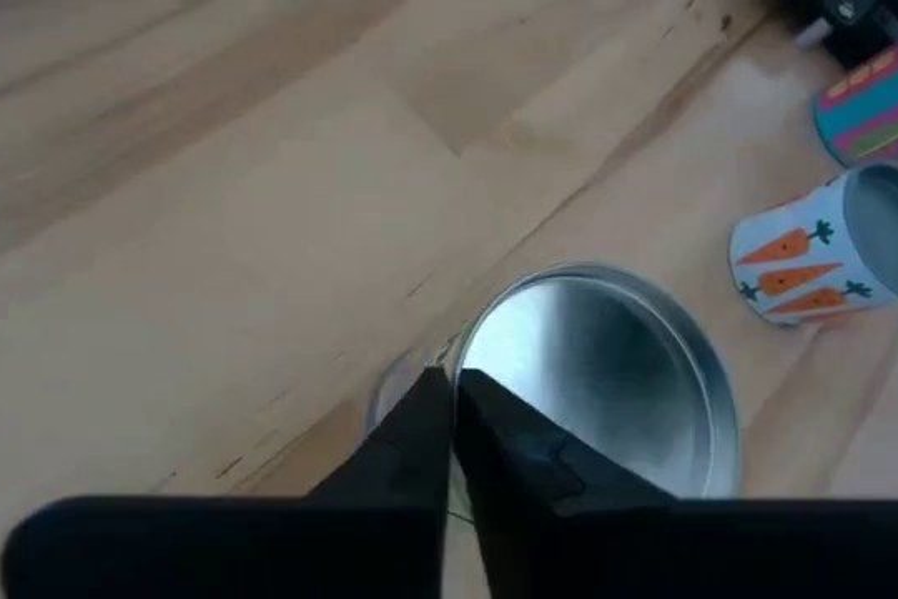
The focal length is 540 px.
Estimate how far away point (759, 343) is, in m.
0.266
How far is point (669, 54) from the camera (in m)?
0.298
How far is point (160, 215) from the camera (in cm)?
19.5
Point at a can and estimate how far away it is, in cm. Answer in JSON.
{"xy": [833, 255], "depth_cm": 22.6}
